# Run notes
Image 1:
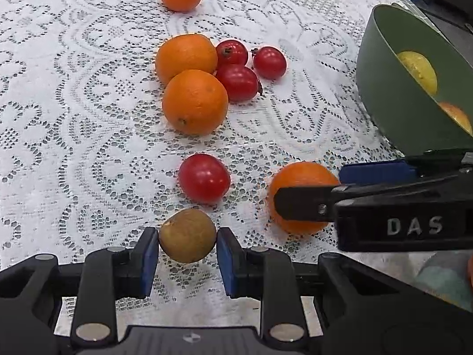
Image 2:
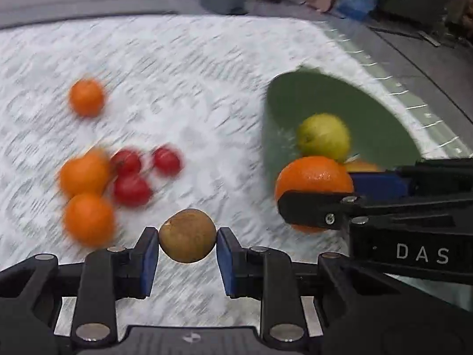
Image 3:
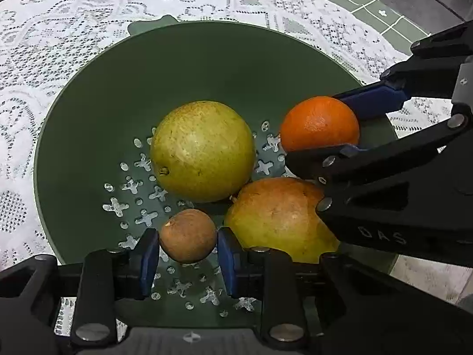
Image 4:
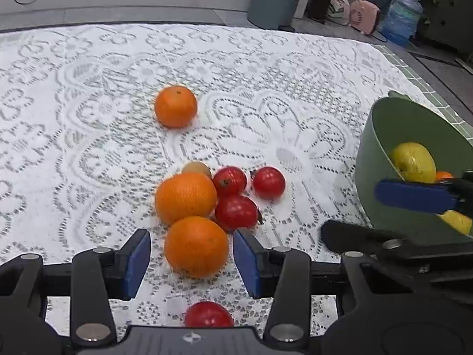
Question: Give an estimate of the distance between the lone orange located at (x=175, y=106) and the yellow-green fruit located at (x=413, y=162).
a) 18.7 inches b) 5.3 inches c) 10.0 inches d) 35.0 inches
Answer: c)

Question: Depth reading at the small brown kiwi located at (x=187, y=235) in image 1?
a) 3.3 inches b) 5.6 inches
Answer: b)

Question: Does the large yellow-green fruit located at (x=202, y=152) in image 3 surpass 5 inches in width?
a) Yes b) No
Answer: b)

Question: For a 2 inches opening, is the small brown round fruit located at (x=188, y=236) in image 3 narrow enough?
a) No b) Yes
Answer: b)

